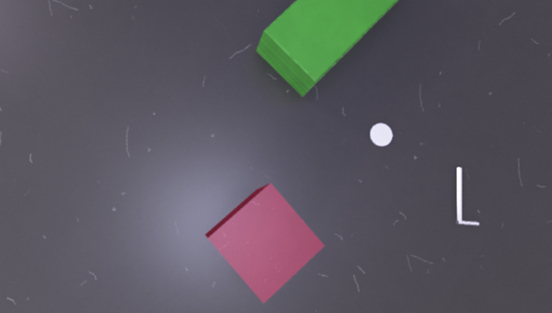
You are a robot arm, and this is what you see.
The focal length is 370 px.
How far away from the viewer does the coin seen at (381,134) sit? Round it. Answer: 35 centimeters
What's the spatial distance between the hex key seen at (459,202) and point (100,73)? Round it. Answer: 34 centimeters
How far is the hex key seen at (459,202) from where the picture was taken? Round it. Answer: 36 centimeters
Can you tell me which is farther away, the block seen at (264,241) or point (45,72)? Answer: Point (45,72)
Checking: how far is point (100,73) from my camera right now? Round it. Answer: 31 centimeters
What's the camera depth reading for point (333,208)? Round it. Answer: 33 centimeters
Of point (547,97) and point (81,72), is the latter farther from the camera? Answer: Nope
